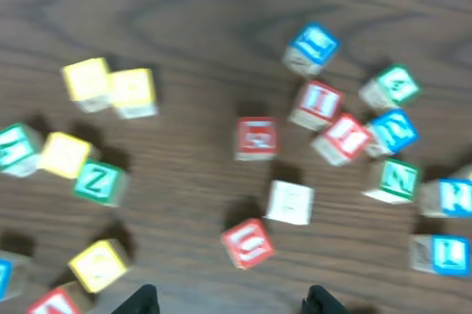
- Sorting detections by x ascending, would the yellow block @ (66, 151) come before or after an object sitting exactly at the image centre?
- before
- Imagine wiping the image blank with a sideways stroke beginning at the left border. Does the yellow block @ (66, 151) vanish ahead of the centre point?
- yes
